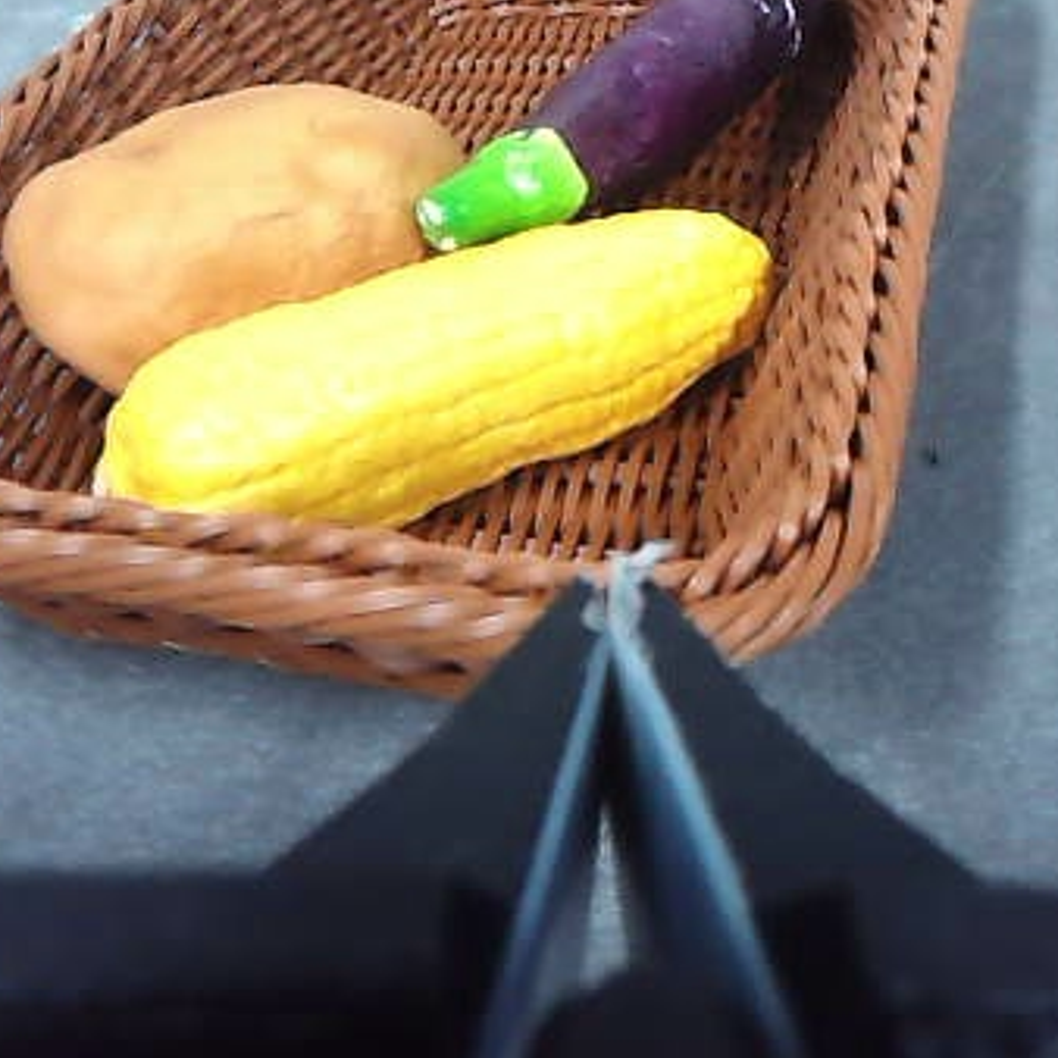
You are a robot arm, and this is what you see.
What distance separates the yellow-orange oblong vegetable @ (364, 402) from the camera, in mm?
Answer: 236 mm
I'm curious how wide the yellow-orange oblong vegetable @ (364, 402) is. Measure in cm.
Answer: 4.1 cm
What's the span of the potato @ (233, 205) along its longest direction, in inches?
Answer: 3.3 in
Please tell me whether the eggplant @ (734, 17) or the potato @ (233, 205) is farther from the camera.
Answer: the eggplant
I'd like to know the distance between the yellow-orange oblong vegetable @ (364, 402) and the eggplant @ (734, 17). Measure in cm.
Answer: 14.0 cm
